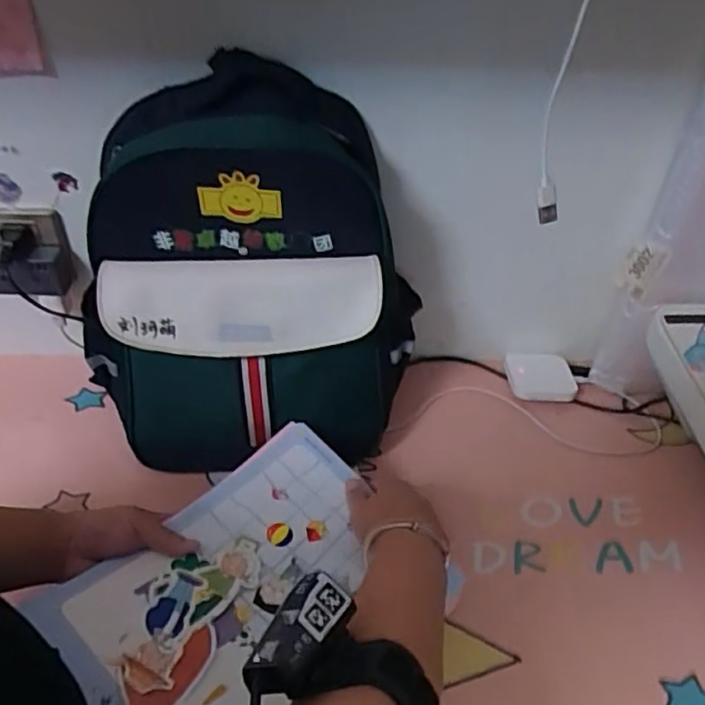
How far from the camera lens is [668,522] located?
2.163 feet

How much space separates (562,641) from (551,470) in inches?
7.33

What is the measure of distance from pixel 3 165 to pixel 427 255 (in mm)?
444

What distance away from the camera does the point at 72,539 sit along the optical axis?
490 mm

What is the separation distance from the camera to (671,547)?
64.1 centimetres

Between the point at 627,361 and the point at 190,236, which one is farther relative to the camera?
the point at 627,361

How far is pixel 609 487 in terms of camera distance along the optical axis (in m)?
0.685

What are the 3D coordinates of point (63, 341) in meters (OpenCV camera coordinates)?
(-0.338, -0.012, 0.766)

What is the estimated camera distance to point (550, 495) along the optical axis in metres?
0.672

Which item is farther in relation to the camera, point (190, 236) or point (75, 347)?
point (75, 347)

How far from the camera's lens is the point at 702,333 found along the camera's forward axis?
650mm

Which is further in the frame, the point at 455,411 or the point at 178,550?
the point at 455,411

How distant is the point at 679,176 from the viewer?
0.627 meters

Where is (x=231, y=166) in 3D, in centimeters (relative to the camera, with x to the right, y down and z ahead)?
(-9.4, -14.4, 52.4)

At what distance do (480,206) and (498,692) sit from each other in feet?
1.566

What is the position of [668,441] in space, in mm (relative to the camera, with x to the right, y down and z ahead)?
(360, 102, 744)

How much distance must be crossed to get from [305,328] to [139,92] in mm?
253

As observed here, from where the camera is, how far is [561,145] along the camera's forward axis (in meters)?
0.584

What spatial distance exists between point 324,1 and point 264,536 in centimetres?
61.3

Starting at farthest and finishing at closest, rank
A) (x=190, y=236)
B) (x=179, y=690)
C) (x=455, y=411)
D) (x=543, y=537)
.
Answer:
(x=455, y=411) → (x=543, y=537) → (x=190, y=236) → (x=179, y=690)

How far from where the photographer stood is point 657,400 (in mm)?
782

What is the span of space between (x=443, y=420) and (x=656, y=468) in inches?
9.33

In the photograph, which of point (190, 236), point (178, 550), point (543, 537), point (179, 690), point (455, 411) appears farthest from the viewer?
point (455, 411)
